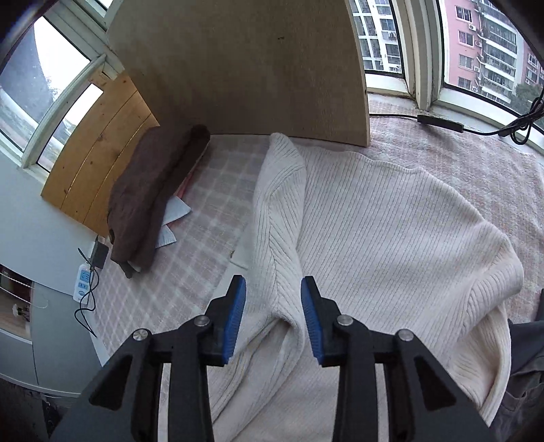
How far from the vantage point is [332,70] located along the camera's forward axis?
172mm

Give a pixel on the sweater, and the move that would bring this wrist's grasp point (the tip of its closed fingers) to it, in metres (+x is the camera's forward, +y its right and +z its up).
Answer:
[391,245], offset (0.050, 0.114, 0.016)

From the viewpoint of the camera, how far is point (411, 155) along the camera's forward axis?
0.688 feet

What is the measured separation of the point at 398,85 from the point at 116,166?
0.69 meters

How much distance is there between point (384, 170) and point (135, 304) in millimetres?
444

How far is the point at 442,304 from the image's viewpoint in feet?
0.45

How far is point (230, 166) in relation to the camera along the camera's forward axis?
0.33m

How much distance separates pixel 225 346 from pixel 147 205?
291mm

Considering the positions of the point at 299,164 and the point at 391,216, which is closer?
the point at 391,216

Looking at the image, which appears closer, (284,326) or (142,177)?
(284,326)

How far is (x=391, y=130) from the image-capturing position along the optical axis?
235 millimetres

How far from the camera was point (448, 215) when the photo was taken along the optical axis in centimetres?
16.5

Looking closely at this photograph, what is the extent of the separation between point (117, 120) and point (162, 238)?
1.401 feet

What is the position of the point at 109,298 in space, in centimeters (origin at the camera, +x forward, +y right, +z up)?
(35.1, -37.7, -16.9)

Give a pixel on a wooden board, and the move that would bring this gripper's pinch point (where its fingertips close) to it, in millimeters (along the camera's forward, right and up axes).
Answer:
[245,68], offset (87, -37, 241)

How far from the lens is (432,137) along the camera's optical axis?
204mm

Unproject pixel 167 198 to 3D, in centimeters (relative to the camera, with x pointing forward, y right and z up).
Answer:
(31.5, -17.6, 4.4)

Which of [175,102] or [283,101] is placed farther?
[175,102]

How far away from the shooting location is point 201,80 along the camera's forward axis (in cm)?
26.1
